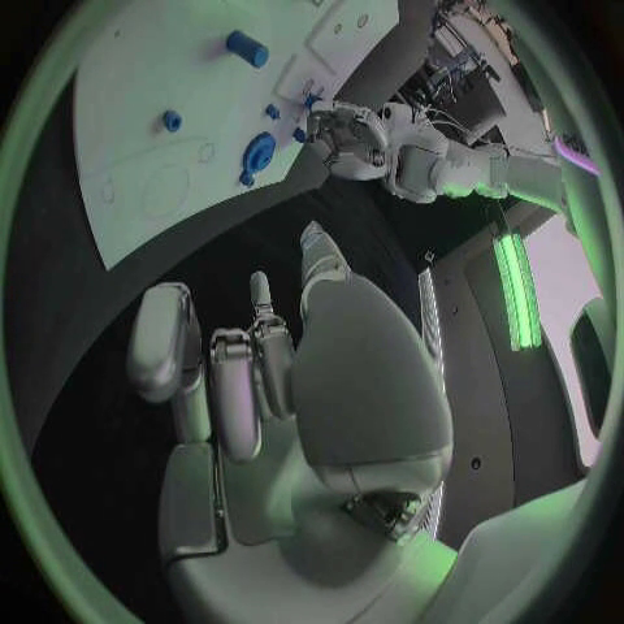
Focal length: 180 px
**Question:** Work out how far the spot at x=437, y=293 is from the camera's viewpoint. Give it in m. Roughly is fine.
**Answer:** Approximately 1.99 m.

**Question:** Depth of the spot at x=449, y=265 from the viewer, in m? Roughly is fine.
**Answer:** Approximately 2.04 m.

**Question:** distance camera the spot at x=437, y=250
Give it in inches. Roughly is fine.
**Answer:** Approximately 87 in.

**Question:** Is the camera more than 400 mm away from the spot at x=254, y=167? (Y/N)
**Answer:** N.

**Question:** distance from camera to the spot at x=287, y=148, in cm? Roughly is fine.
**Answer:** Approximately 29 cm.

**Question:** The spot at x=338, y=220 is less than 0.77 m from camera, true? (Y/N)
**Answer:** N.

